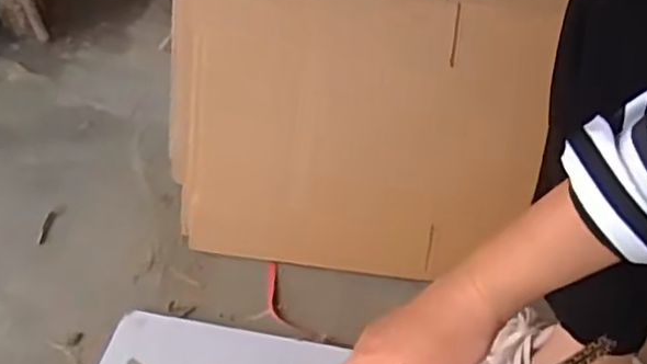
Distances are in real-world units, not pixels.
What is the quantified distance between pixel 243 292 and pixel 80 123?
32.0 cm

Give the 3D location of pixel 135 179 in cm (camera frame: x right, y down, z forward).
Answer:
(-21.0, -0.6, 88.4)

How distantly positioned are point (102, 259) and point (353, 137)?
299mm

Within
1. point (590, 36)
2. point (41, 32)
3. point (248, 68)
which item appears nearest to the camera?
point (590, 36)

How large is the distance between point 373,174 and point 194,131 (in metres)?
0.189

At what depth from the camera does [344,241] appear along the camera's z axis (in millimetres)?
795

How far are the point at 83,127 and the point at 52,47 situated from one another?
13.3cm

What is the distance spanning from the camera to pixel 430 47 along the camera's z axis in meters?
0.702

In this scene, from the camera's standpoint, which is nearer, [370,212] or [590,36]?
[590,36]

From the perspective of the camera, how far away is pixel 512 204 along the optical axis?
0.761m

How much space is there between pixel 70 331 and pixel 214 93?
273 mm

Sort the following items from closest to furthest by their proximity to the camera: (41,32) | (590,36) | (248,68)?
(590,36) → (248,68) → (41,32)

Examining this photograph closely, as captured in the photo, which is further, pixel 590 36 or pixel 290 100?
pixel 290 100

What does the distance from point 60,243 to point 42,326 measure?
3.67 inches

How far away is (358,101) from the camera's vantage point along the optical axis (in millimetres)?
740

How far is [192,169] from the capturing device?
785 millimetres

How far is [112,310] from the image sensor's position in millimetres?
791

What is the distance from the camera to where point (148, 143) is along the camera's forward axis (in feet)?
2.906

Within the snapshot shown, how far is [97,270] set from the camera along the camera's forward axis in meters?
0.823

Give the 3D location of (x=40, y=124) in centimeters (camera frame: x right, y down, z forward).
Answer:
(-33.3, -7.2, 93.5)

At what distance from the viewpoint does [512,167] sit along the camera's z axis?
745 mm

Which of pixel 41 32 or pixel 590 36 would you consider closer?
pixel 590 36

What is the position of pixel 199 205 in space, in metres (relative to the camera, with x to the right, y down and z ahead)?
(-0.125, 0.022, 0.794)
